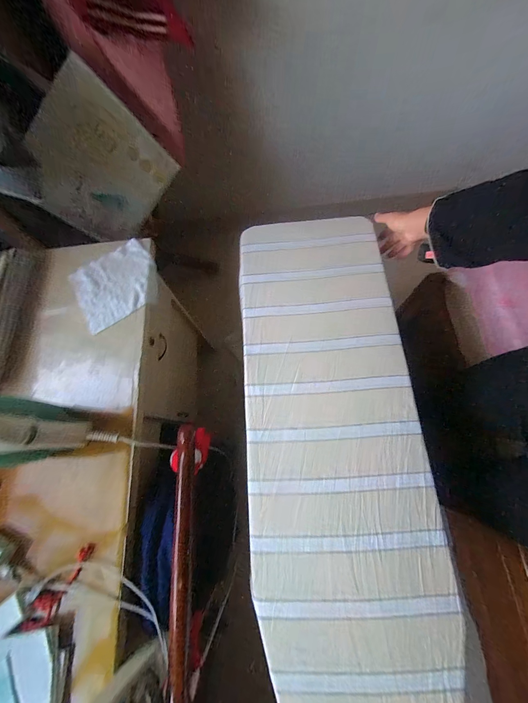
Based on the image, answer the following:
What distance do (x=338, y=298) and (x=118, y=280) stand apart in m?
0.471

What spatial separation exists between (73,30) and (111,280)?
1.762 feet

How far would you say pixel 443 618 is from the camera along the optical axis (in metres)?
0.373

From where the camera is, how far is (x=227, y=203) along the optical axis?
0.858 metres

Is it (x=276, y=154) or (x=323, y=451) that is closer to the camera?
(x=323, y=451)

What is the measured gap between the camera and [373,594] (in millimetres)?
385

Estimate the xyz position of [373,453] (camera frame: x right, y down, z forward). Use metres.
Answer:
(0.187, 0.176, 0.436)

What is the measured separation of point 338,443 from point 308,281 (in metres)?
0.328

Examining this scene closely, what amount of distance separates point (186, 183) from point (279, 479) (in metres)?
0.852

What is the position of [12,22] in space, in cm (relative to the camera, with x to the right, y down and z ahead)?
(-47.1, -61.7, 47.5)

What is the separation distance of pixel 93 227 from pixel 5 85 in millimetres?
272

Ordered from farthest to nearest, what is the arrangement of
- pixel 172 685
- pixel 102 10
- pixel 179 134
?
1. pixel 179 134
2. pixel 102 10
3. pixel 172 685

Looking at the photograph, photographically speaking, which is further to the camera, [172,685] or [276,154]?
[276,154]

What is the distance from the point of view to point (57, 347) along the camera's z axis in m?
0.521

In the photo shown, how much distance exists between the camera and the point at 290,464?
0.439 meters

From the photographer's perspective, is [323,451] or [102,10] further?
[102,10]

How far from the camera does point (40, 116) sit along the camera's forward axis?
22.00 inches

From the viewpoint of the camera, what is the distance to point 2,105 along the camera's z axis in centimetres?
51.9

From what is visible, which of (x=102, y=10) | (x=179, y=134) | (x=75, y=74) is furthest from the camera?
(x=179, y=134)

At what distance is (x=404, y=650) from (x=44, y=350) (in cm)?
79.9

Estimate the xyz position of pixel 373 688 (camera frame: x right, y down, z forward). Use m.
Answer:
(0.154, 0.477, 0.359)

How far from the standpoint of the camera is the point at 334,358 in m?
0.489

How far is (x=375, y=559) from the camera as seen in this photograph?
1.307ft
